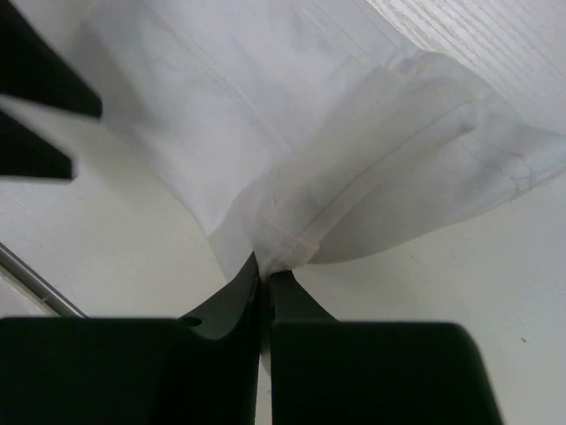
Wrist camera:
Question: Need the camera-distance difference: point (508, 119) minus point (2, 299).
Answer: -0.173 meters.

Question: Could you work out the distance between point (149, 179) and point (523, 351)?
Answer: 0.328 meters.

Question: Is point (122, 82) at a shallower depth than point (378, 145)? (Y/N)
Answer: N.

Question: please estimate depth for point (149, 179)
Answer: 0.291 meters.

